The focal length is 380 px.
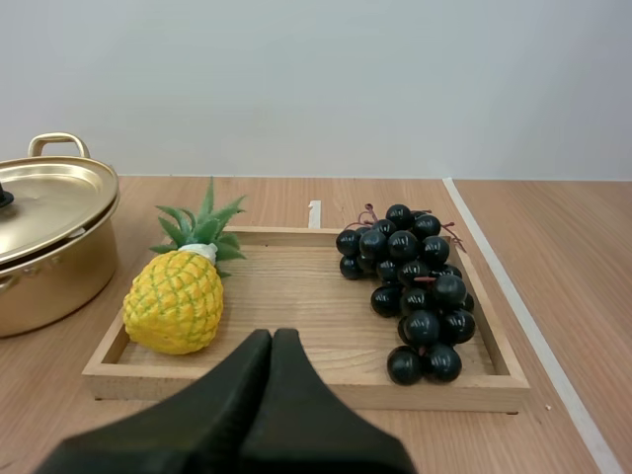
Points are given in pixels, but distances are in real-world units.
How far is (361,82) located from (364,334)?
28.8cm

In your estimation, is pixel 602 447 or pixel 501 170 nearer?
pixel 602 447

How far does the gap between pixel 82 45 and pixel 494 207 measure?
0.486 metres

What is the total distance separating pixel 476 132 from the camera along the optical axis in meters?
0.454

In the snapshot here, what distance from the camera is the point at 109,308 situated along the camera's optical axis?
0.993ft

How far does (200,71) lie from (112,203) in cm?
20.9

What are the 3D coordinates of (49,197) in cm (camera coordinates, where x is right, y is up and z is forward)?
(-20.7, 3.3, 29.2)

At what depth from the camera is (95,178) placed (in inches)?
12.45

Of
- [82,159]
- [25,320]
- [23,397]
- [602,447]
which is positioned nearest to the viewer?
[602,447]

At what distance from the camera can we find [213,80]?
42.7 cm

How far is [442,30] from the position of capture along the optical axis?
1.290 ft

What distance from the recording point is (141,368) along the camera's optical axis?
0.230 meters

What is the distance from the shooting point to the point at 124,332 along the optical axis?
26.0 centimetres

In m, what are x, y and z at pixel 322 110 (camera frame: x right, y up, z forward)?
(0.005, 0.152, 0.443)

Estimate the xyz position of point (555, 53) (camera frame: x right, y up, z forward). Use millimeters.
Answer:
(252, 199, 403)

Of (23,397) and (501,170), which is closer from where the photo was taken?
(23,397)

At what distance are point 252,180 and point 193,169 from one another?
79 millimetres

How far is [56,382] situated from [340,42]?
1.284 ft

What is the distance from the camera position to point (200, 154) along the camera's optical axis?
1.566ft

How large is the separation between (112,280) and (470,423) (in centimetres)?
29.7

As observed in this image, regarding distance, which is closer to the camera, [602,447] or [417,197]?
[602,447]

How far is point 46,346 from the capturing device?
0.273 metres

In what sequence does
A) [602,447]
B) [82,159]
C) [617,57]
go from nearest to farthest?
1. [602,447]
2. [82,159]
3. [617,57]
